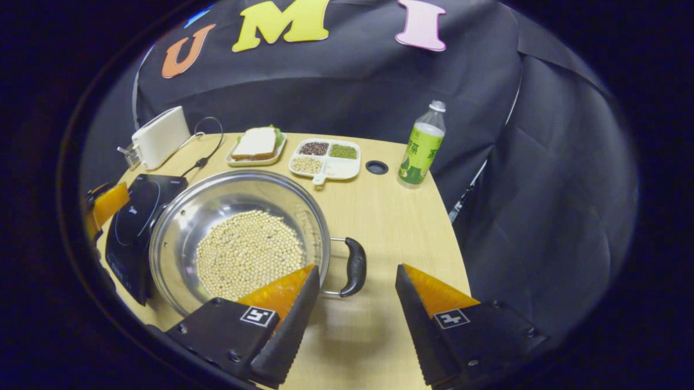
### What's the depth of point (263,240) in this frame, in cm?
26.8 cm from the camera.

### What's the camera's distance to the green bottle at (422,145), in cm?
The green bottle at (422,145) sits about 31.8 cm away.

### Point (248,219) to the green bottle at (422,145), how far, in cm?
34.6 cm

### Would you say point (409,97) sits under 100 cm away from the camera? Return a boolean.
true

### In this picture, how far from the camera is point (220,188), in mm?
Depth: 271 mm.

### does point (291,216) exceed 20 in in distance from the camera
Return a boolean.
false

